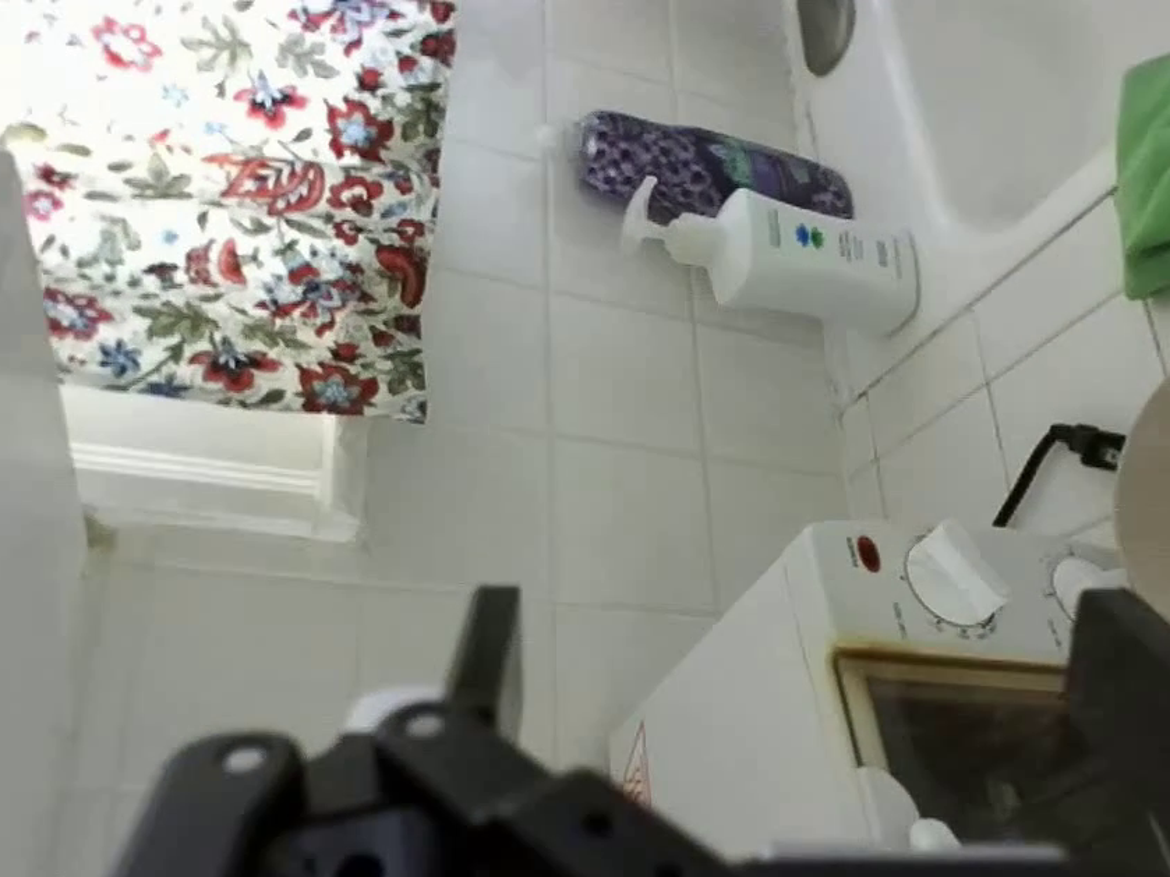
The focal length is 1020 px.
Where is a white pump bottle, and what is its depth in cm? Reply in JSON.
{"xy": [789, 260], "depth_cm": 65.7}
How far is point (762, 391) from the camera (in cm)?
74.2
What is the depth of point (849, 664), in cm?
38.0
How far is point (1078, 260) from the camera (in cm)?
56.3
